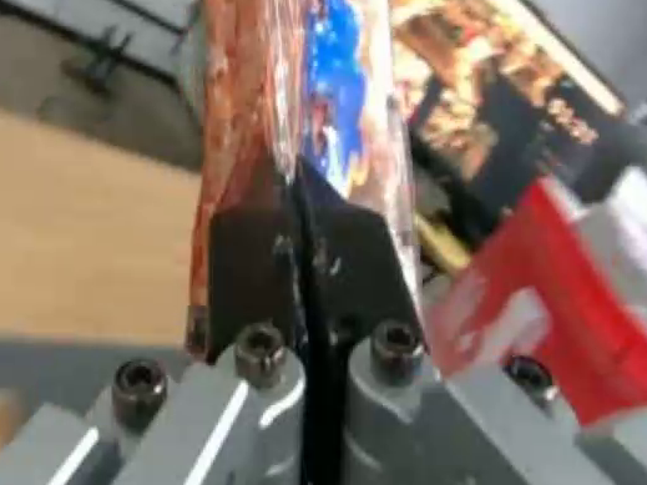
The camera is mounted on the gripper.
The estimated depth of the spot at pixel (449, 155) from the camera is 161.6 centimeters.
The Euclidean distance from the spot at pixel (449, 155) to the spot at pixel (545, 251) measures 121.7 centimeters.
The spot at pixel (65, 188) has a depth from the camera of 56.0 centimeters.
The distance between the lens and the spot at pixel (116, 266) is 54.3 centimeters.
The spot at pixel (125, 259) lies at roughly 55.8 centimeters from the camera.
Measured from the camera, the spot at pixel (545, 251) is 42.4 centimeters away.
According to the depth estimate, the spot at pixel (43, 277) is 46.4 centimeters from the camera.
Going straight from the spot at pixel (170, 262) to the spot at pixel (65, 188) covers 11.8 centimeters.
